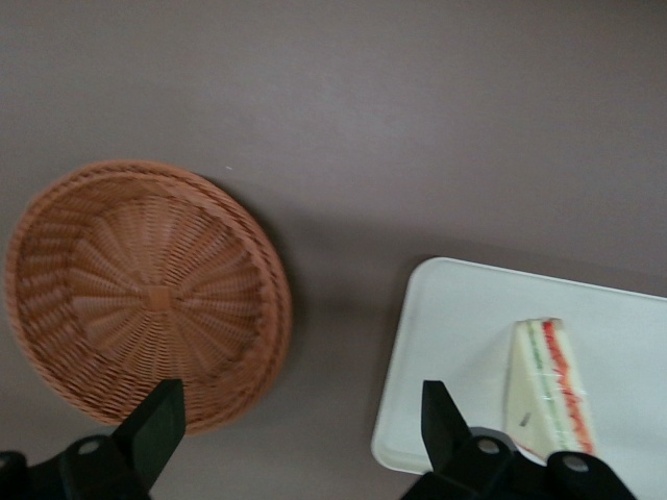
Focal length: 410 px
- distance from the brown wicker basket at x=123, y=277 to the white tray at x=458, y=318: 15 in
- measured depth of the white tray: 17 in
